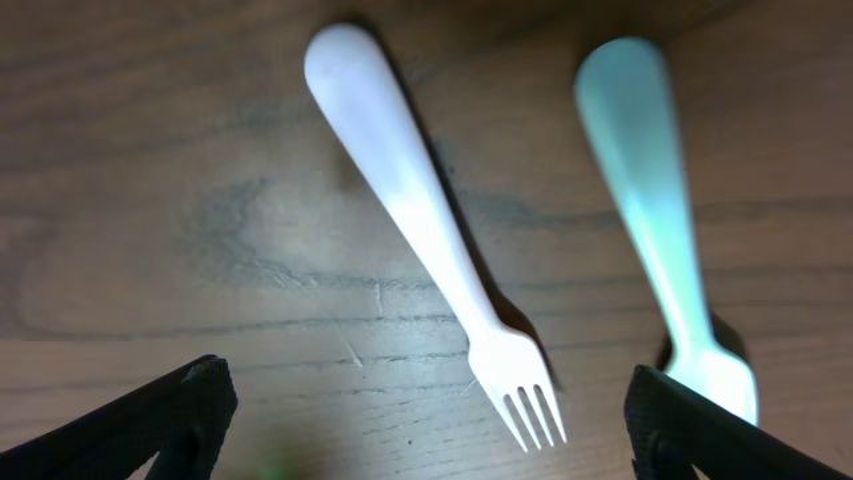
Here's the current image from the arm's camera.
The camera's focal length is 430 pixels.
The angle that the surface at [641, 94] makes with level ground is 15°.
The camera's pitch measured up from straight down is 26°.
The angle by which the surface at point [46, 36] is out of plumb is 90°.
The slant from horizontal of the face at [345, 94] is 7°.
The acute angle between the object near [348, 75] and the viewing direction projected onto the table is 29°.
